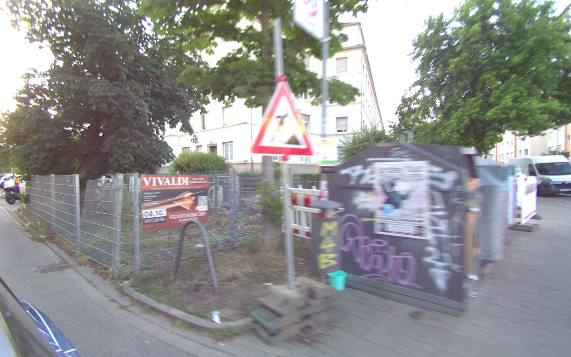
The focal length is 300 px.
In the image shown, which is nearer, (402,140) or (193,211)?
(402,140)

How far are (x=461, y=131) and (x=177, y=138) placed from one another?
83.4ft

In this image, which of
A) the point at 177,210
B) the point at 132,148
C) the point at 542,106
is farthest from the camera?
the point at 542,106

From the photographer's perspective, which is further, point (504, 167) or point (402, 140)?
point (504, 167)

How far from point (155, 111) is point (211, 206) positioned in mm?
5899

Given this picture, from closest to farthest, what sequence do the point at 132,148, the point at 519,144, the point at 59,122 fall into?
the point at 132,148, the point at 59,122, the point at 519,144

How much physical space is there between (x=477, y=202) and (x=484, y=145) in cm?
1546

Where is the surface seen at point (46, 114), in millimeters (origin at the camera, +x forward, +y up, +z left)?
(8862, 1826, 7012)

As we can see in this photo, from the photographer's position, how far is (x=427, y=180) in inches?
123

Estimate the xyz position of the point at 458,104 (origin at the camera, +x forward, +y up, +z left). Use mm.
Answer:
(16076, 3862, -9595)

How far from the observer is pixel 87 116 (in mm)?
8901

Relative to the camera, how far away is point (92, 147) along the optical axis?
9895 millimetres

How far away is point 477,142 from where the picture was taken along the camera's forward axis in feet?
53.1

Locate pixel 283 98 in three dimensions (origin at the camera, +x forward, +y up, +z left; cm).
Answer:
(290, 75, -2)

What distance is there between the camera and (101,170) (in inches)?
402

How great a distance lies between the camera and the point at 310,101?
2.94 metres

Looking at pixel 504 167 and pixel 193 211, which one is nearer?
pixel 504 167

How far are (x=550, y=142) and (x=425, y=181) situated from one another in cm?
7402

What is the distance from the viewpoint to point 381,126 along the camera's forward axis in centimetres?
7705

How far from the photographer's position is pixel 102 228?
770cm

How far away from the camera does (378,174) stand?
347 cm

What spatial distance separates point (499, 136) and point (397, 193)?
47.5 ft

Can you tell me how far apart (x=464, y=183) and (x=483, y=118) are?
14.7 metres
